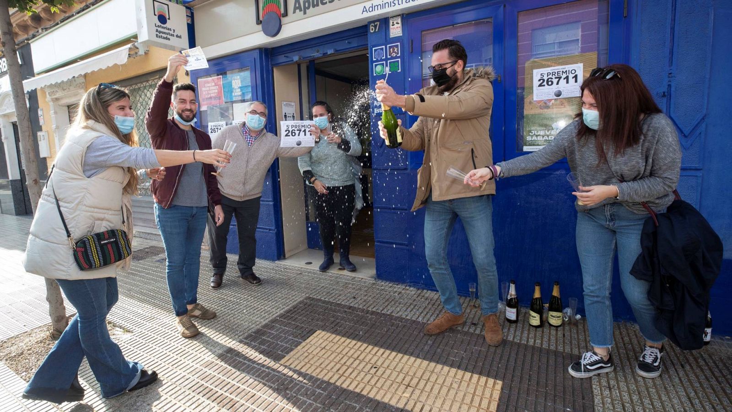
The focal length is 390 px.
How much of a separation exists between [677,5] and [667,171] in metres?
1.54

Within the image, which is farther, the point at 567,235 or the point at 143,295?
the point at 143,295

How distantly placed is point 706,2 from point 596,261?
2.05 meters

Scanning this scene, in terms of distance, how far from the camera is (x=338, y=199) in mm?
4816

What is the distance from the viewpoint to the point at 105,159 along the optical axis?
223 cm

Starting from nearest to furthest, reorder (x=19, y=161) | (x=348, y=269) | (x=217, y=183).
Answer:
(x=217, y=183) → (x=348, y=269) → (x=19, y=161)

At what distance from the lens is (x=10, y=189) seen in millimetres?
10398

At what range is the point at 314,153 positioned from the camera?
477cm

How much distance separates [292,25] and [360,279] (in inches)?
120

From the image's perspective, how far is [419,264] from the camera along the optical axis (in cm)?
415

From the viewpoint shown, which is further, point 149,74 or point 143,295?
point 149,74

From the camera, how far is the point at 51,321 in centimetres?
361

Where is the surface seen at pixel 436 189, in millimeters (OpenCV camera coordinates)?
(538, -128, 3016)

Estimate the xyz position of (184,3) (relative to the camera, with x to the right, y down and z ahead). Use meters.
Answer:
(-2.43, -2.71, 5.27)

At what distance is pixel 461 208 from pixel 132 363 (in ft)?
8.46

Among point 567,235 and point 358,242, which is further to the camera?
point 358,242

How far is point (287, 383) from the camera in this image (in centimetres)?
264

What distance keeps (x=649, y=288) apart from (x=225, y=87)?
5.25m

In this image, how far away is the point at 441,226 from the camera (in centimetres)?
313

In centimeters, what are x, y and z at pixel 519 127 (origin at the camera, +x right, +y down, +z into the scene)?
(137, -70, 350)

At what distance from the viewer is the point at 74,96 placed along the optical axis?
27.5ft

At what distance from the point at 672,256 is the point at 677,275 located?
0.38 ft

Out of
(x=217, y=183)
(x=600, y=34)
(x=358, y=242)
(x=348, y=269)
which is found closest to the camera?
(x=600, y=34)
